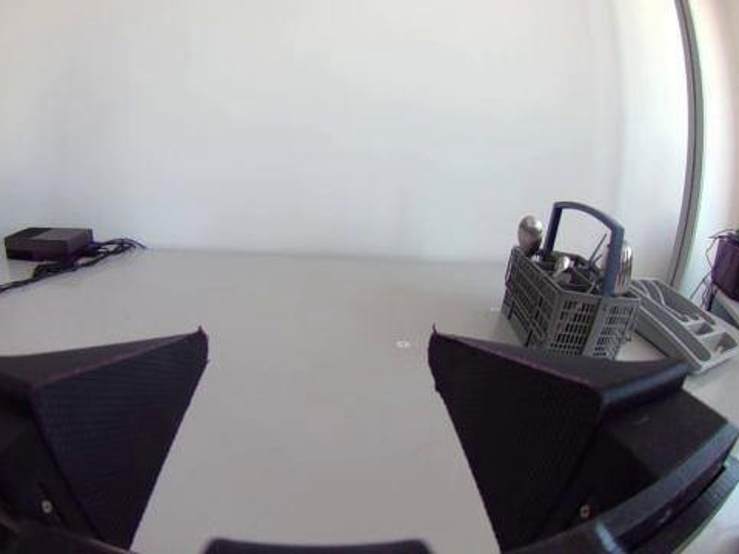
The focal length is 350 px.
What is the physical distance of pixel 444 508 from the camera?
0.23 m

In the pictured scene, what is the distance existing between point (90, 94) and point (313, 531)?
0.96m

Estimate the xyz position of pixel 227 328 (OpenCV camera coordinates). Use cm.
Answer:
(-19.4, 7.4, 45.1)

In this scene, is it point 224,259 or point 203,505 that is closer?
point 203,505

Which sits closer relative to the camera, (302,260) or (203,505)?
(203,505)

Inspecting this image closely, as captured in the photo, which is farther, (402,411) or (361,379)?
(361,379)

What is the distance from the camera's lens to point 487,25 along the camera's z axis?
0.68 metres

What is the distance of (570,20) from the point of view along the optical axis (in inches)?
27.38

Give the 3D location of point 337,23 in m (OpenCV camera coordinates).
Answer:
(-0.050, -0.562, 0.629)

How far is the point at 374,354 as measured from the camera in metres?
0.44

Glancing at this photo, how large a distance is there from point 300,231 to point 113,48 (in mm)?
674

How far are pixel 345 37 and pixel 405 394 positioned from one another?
71.8cm

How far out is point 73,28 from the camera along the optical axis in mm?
468

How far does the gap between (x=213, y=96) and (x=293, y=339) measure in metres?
0.57

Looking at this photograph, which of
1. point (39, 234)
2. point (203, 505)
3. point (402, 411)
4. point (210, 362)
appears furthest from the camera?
point (39, 234)

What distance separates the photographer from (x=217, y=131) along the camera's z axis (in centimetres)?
66.9

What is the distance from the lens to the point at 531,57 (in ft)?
2.38

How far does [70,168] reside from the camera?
611 mm

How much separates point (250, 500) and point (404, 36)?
86.9 cm

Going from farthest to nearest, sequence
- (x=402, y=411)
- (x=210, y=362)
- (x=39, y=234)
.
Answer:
1. (x=39, y=234)
2. (x=210, y=362)
3. (x=402, y=411)

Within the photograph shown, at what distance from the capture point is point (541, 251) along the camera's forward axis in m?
0.55

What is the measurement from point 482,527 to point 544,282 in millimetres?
323

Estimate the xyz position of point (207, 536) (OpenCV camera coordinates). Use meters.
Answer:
(-0.103, 0.187, 0.176)
